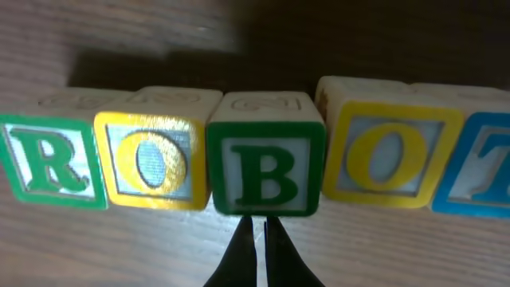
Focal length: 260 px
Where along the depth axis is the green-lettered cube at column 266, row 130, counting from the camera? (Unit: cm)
The green-lettered cube at column 266, row 130 sits about 6.4 cm away.
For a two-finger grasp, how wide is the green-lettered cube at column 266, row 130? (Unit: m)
Around 0.030 m, I'd say.
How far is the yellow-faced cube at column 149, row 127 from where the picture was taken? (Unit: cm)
Roughly 6.7 cm.
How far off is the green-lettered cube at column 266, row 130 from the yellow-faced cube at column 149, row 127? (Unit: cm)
The distance is about 3.0 cm.
